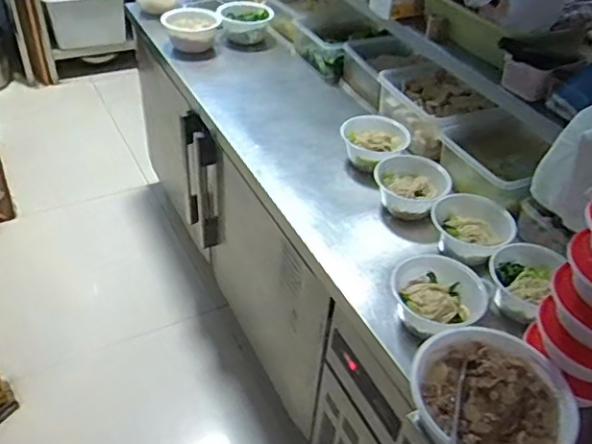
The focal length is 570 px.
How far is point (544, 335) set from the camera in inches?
36.58

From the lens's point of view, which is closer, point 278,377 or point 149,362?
point 278,377

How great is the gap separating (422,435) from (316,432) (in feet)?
2.192

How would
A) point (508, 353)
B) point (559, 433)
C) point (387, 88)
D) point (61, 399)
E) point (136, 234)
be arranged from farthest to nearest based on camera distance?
point (136, 234)
point (61, 399)
point (387, 88)
point (508, 353)
point (559, 433)

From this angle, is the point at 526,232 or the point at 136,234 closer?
the point at 526,232

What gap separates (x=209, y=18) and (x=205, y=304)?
106.5 centimetres

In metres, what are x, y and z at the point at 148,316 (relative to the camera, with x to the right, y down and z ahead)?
(-0.544, 0.349, 2.125)

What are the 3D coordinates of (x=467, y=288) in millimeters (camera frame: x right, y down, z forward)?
(334, 130, 1102)

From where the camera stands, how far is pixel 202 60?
2.143 m

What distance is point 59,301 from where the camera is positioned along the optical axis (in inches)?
82.45

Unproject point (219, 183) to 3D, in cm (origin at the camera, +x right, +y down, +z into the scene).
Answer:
(-24.0, -12.2, 180.1)

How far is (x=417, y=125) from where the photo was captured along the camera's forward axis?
61.59 inches

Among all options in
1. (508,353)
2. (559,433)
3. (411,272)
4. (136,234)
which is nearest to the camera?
(559,433)

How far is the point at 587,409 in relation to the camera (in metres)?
0.914

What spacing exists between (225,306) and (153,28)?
106.4 cm

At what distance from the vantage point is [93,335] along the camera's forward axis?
2042mm

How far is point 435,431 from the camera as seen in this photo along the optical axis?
848mm

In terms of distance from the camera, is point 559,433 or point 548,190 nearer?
point 559,433

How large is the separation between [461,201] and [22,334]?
1526 millimetres

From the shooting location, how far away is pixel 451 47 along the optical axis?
1.527m

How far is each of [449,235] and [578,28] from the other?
2.112ft

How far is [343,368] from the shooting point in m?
1.278

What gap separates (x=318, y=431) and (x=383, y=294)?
0.578m
